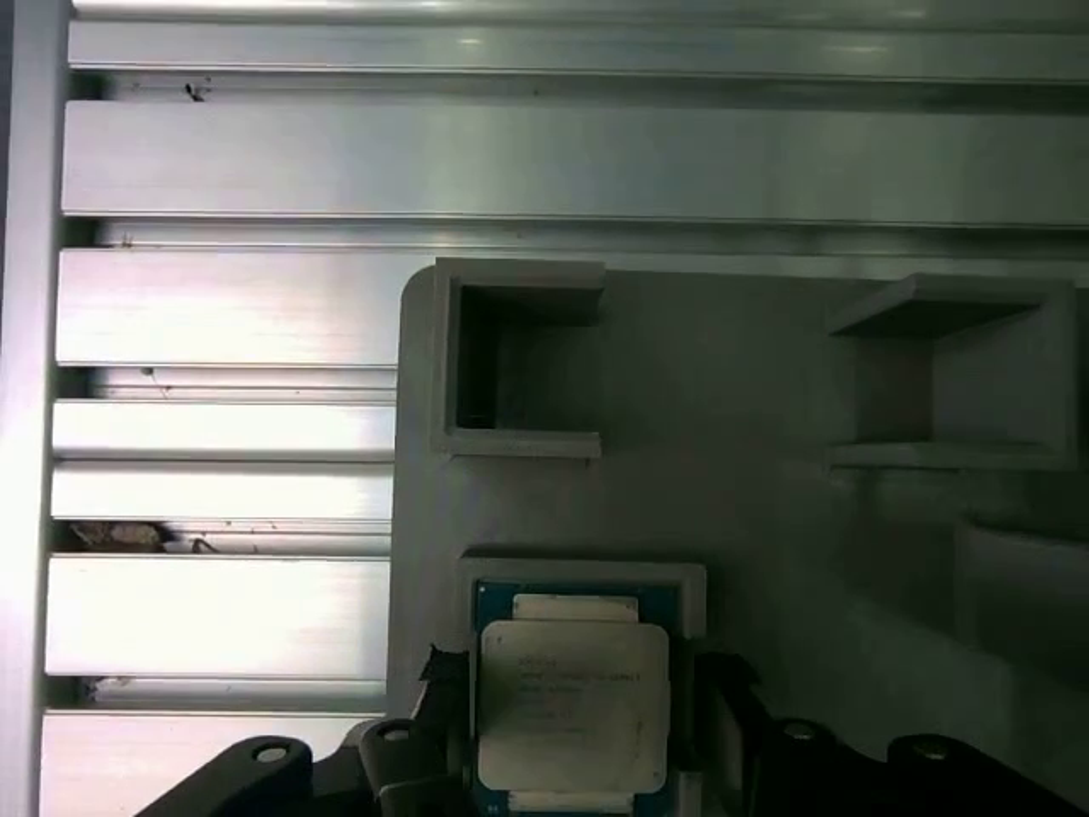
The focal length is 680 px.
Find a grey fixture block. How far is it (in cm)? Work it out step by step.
Pixel: (965, 375)
Edge pixels: (856, 371), (1076, 371)
Span in pixels = 1076 - 856 = 220 px
Physical span ≈ 4.6 cm
Depth = focal length · physical span / span in pixels = 680 · 4.6 / 220 = 14.2 cm
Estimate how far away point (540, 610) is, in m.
0.154
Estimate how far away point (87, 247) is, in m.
0.179
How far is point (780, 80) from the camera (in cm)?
18.0
